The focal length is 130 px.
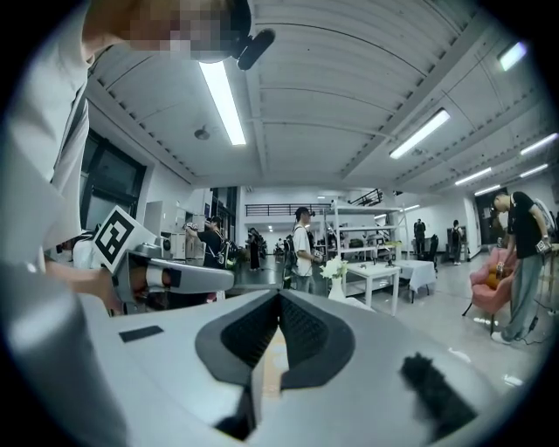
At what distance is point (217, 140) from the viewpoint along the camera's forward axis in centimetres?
188.5

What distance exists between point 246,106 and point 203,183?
2237mm

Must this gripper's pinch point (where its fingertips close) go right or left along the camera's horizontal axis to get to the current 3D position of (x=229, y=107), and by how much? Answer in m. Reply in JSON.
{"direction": "left", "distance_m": 0.523}

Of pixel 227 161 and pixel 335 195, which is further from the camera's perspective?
pixel 335 195

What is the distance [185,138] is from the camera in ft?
5.51

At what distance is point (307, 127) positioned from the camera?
173.4 cm

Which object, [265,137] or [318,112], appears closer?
[318,112]

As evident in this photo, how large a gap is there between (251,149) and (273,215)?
2495 mm

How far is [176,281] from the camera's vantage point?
125 millimetres

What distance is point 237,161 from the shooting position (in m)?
2.51

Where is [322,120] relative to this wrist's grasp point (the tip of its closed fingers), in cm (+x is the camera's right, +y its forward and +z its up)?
(60.9, 147.2, 157.3)

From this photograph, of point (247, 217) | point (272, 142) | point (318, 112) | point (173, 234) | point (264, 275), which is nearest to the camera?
point (318, 112)

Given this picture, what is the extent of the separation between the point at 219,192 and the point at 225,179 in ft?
5.24

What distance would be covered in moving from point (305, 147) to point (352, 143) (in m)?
0.88

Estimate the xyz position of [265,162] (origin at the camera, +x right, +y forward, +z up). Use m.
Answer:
(-0.301, 2.419, 1.197)

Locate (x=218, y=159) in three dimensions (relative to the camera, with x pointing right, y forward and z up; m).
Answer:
(-1.284, 2.392, 1.331)

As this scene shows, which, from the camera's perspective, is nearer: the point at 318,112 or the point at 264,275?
the point at 318,112

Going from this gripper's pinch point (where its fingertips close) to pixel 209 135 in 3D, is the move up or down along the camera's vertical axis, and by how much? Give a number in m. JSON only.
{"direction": "up", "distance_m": 1.172}

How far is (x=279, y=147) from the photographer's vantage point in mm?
2201

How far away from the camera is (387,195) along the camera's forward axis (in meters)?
3.15

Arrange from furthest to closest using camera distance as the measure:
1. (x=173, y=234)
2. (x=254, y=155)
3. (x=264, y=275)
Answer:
(x=264, y=275) > (x=254, y=155) > (x=173, y=234)

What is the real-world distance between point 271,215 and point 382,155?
3.54 meters

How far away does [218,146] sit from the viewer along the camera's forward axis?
6.616 feet

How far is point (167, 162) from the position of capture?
1912 millimetres

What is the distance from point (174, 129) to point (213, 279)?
2.55 m

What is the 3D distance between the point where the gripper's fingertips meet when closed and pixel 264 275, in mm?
3954

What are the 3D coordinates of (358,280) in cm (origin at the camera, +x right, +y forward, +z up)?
(189.4, 282.2, -139.2)
